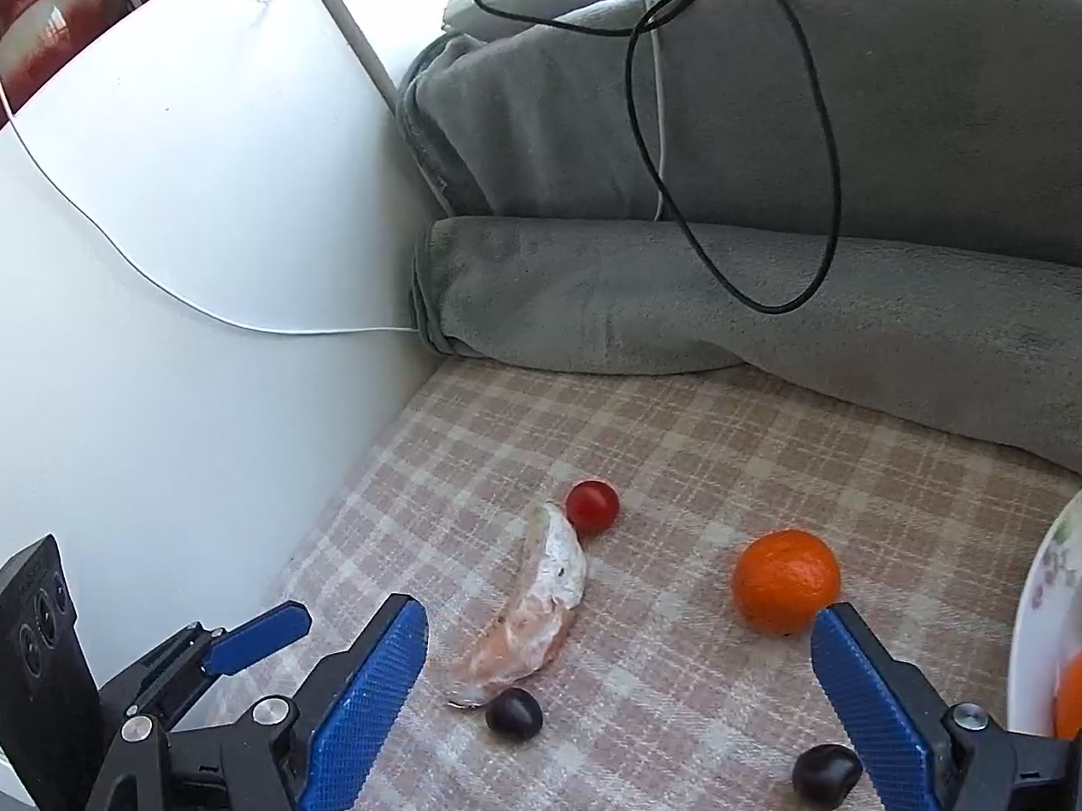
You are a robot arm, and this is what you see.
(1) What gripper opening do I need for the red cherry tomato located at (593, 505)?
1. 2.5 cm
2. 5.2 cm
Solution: 1
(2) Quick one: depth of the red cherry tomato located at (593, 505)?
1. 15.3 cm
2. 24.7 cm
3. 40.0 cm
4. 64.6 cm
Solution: 2
